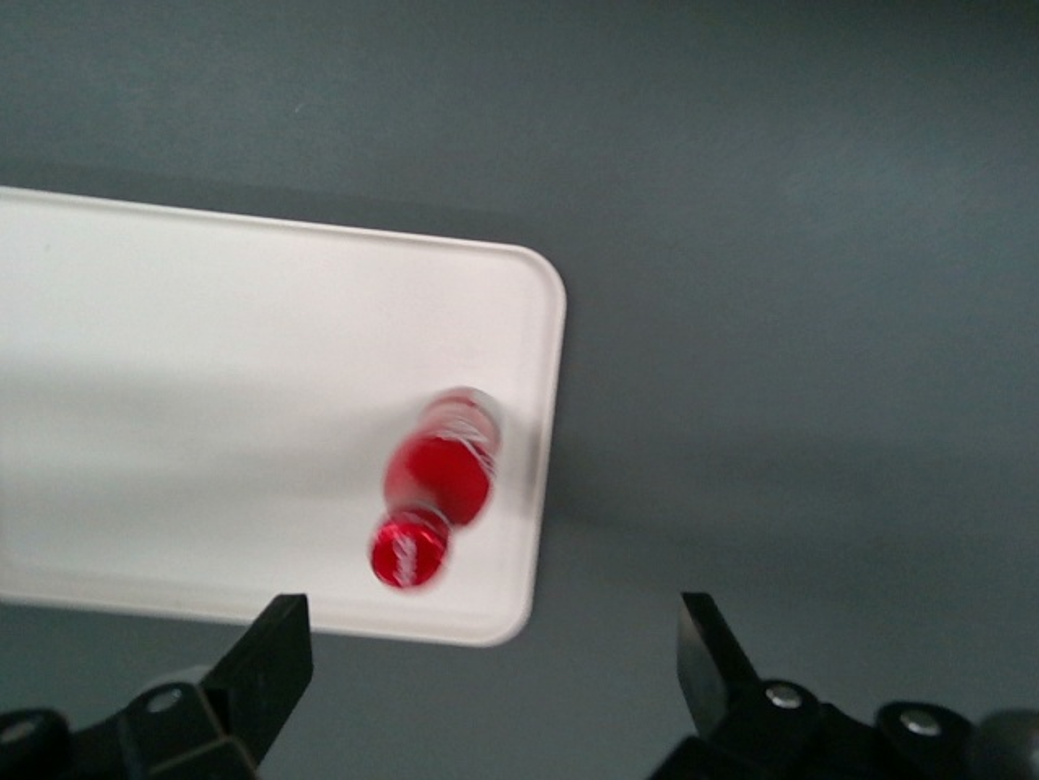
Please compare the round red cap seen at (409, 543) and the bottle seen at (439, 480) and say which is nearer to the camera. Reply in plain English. The round red cap is nearer.
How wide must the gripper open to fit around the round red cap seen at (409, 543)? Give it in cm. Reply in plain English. About 3.0 cm.
